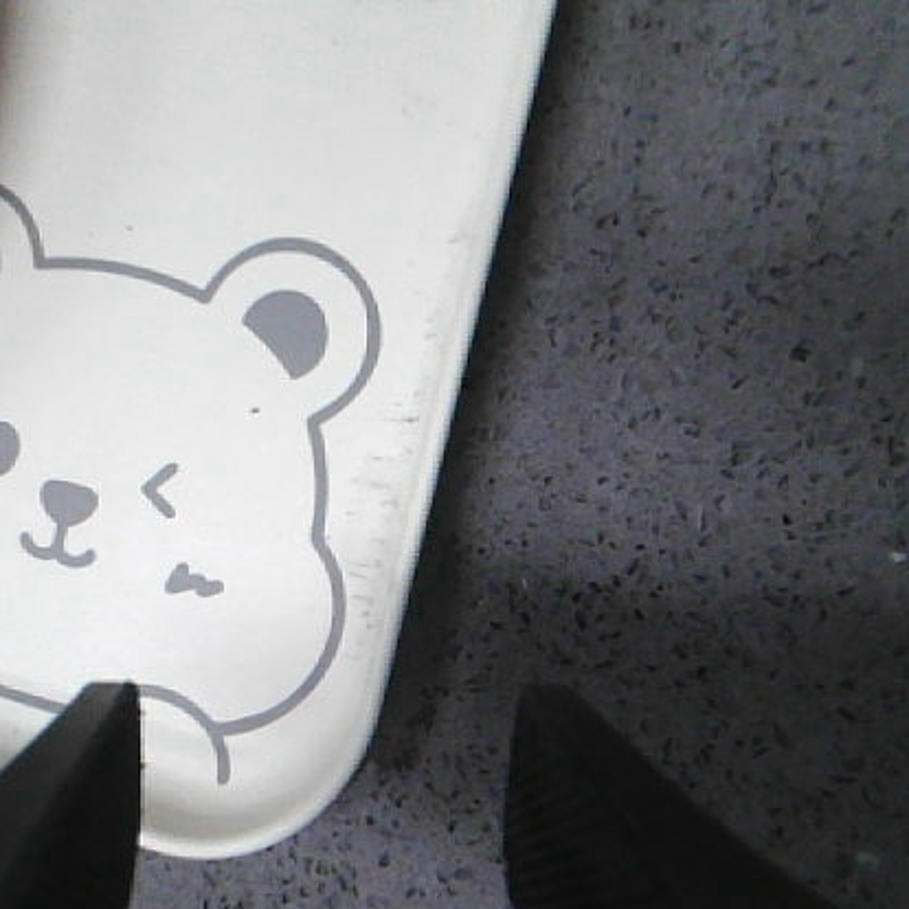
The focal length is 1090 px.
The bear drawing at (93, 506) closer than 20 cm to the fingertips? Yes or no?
yes

